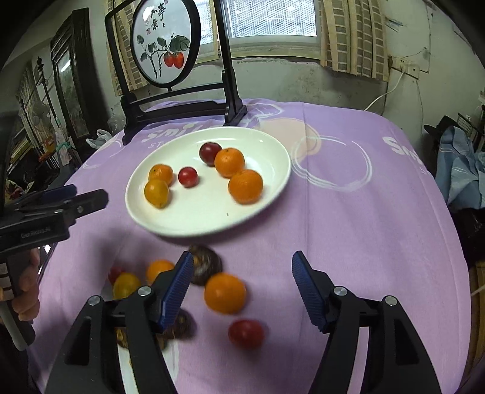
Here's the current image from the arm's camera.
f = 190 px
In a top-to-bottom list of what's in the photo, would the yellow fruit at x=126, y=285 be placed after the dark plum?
yes
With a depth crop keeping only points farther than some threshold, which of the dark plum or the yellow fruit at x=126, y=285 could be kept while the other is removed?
the dark plum
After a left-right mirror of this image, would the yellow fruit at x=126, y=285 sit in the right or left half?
right
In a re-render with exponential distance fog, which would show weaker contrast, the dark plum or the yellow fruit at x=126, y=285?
the dark plum
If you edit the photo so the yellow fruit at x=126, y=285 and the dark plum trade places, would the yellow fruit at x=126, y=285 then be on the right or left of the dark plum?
right
